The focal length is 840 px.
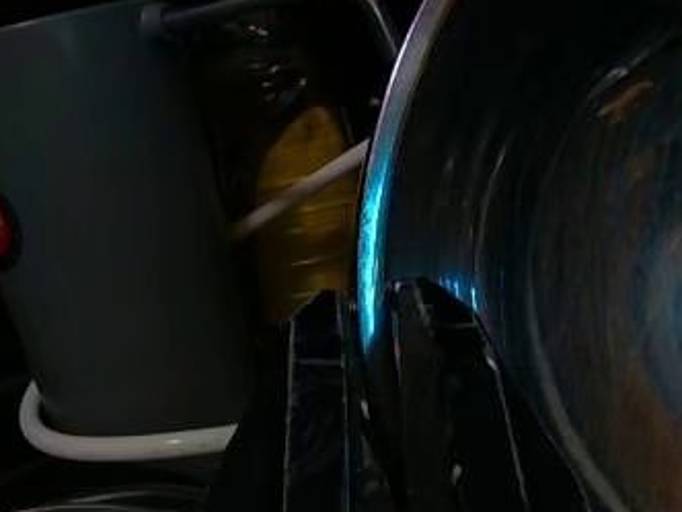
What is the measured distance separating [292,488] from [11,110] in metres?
0.342

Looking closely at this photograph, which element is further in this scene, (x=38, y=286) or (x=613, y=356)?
(x=38, y=286)

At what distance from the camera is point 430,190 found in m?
0.130

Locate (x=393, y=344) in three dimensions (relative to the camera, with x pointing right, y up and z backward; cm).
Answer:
(0.7, -1.1, -10.5)

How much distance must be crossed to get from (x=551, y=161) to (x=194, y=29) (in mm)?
275

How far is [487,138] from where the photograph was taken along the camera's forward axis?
13.7 centimetres

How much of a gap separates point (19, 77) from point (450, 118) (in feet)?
0.957

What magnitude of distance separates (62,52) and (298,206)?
173 millimetres

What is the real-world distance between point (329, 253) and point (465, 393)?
0.418 meters

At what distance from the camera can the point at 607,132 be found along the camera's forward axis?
14.7cm

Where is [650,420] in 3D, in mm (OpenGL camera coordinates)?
(52, -27, -142)

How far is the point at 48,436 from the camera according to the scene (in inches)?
16.23

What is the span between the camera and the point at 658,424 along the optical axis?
0.467ft

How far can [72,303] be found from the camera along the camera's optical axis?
1.303ft

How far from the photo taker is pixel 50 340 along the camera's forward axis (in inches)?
15.95

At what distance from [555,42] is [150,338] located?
1.014 ft

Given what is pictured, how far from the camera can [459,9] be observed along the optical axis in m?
0.118

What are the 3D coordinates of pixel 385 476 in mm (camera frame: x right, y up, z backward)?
(5, -26, -102)

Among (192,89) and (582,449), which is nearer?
(582,449)

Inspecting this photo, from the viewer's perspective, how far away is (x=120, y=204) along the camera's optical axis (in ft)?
1.291

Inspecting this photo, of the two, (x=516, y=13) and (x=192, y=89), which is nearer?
(x=516, y=13)
